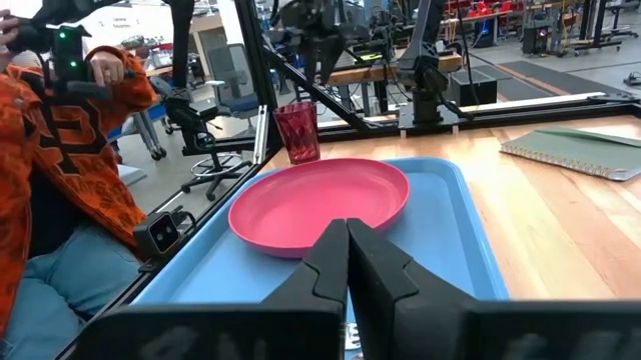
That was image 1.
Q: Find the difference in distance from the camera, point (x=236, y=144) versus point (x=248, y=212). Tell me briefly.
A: Around 40.7cm deeper.
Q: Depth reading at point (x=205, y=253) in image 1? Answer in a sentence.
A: It's 42.1cm away.
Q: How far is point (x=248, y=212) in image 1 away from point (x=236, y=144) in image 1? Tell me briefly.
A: Around 45.0cm, point to point.
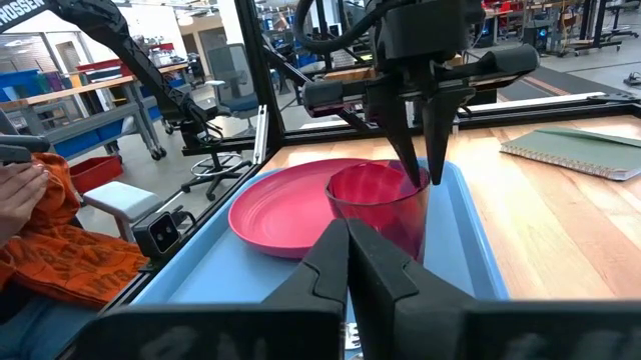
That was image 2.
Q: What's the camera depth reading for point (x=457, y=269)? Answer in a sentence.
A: I'd estimate 32.2cm.
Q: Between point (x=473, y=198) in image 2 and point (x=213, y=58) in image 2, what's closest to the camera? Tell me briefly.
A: Point (x=473, y=198) in image 2.
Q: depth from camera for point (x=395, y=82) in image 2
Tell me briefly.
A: About 25.8cm.
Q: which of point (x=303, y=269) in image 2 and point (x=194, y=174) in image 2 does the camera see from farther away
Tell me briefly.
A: Probably point (x=194, y=174) in image 2.
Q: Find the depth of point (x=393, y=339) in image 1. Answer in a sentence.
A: Point (x=393, y=339) in image 1 sits about 6.2cm away.
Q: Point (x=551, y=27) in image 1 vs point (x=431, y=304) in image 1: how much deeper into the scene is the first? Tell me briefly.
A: About 477.7cm.
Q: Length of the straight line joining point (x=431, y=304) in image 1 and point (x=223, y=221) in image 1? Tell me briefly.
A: Estimated: 45.1cm.
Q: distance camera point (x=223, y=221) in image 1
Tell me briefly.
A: Somewhere near 47.5cm.
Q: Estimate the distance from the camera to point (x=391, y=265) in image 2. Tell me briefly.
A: Approximately 7.2cm.
